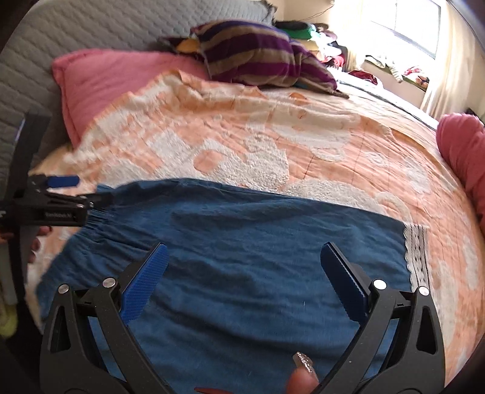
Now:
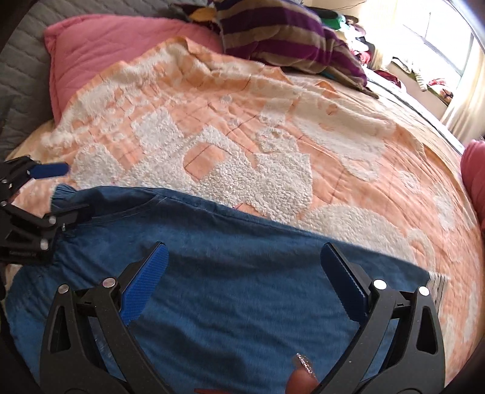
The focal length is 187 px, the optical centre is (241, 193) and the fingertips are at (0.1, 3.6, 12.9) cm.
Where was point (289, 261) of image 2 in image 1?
[276, 213]
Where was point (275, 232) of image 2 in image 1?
[264, 197]
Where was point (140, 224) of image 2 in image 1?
[170, 202]
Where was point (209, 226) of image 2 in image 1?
[217, 199]
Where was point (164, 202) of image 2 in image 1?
[186, 185]
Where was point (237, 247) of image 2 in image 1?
[239, 208]
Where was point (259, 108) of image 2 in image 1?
[244, 121]
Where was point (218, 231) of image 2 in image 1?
[224, 201]
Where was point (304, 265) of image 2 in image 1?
[288, 215]
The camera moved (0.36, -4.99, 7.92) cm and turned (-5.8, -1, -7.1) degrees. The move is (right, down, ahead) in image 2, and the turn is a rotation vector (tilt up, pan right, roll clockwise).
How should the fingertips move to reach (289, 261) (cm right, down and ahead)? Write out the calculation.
Same point in image 1: (276, 213)
Lens distortion: small
Without the rotation = (276, 213) rotated by (5.8, 1, 7.1) degrees = (278, 198)
Parallax in y = 198 − 261 = -63 px
Pixels from centre = 198 − 193 = 5 px
Depth = (focal length × move down − pixels from centre × move ahead) ÷ parallax = (187 × (-4.99) − 5 × 7.92) ÷ (-63) = (-933.13 − 39.6) ÷ (-63) = -972.73 ÷ (-63) = 15.4 cm
Right of the camera ≈ 4.2 cm
Down from the camera ≈ 6.0 cm
From the fingertips = (right, down, depth) − fingertips = (4.2, 6.0, 15.4) − (0.1, 3.6, 12.9) = (4.1, 2.4, 2.5) cm
If I closed now, would that point be between the fingertips? no
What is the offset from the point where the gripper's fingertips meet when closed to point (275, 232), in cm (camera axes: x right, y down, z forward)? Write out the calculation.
Same point in image 1: (264, 197)
Lens distortion: small
Without the rotation = (264, 197) rotated by (5.8, 1, 7.1) degrees = (268, 181)
Parallax in y = 181 − 232 = -51 px
Pixels from centre = 181 − 193 = -12 px
Depth = (focal length × move down − pixels from centre × move ahead) ÷ parallax = (187 × (-4.99) − (-12) × 7.92) ÷ (-51) = (-933.13 − (-95.04)) ÷ (-51) = -838.09 ÷ (-51) = 16.4 cm
Right of the camera = (x − centre x) × depth ÷ focal length = (275 − 241) × 16.4 ÷ 187 = 3.0 cm
Down from the camera = (y − centre y) × depth ÷ focal length = (232 − 193) × 16.4 ÷ 187 = 3.4 cm
From the fingertips = (right, down, depth) − fingertips = (3.0, 3.4, 16.4) − (0.1, 3.6, 12.9) = (2.9, -0.2, 3.5) cm
If I closed now, would that point be between the fingertips? no
